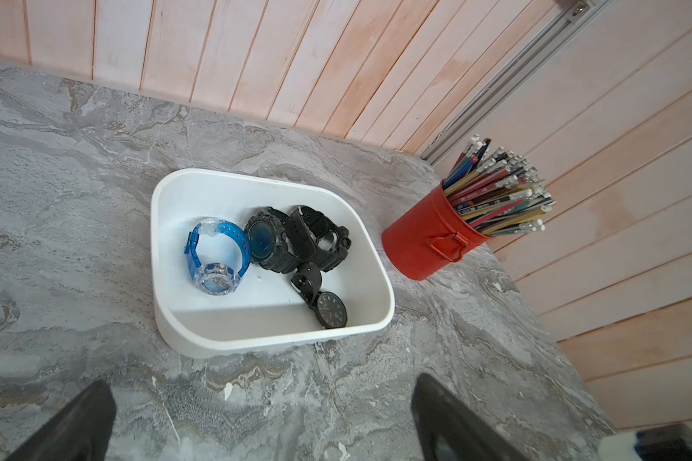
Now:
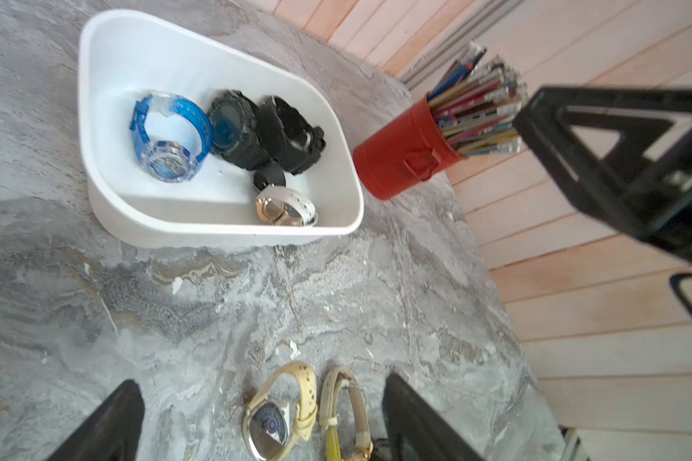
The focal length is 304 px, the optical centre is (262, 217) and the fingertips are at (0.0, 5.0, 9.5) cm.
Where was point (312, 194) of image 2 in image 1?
[345, 288]
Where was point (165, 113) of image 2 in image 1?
[211, 233]
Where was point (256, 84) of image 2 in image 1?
[284, 199]
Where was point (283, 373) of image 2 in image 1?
out of view
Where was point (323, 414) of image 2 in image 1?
out of view
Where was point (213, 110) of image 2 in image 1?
[250, 227]
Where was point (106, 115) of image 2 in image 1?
[166, 244]
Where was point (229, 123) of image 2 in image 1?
[264, 237]
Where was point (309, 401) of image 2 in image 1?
out of view
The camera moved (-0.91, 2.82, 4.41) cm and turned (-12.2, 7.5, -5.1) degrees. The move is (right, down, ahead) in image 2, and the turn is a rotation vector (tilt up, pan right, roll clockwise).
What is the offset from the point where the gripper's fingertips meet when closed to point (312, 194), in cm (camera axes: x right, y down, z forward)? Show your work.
In image 1: (345, 288)
Lens distortion: small, but non-square pixels can throw off triangulation
Estimated depth ≈ 33.3 cm
Right of the camera = (x - centre x) · depth / focal length = (312 - 262) · 33.3 / 304 = 5.5 cm
Down from the camera = (y - centre y) · depth / focal length = (194 - 217) · 33.3 / 304 = -2.5 cm
From the fingertips = (right, down, depth) - fingertips = (5.5, -2.5, 33.3) - (0.0, 5.0, 9.5) = (5.5, -7.5, 23.8) cm
Would the fingertips close on that exact spot? no
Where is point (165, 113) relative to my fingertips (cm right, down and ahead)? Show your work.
In image 1: (211, 233)
Lens distortion: small, but non-square pixels can throw off triangulation
Estimated depth ≈ 27.2 cm
Right of the camera ≈ -8.7 cm
Down from the camera ≈ -8.8 cm
From the fingertips = (right, down, depth) - fingertips = (-8.7, -8.8, 27.2) - (0.0, 5.0, 9.5) = (-8.7, -13.8, 17.7) cm
Would the fingertips close on that exact spot? no
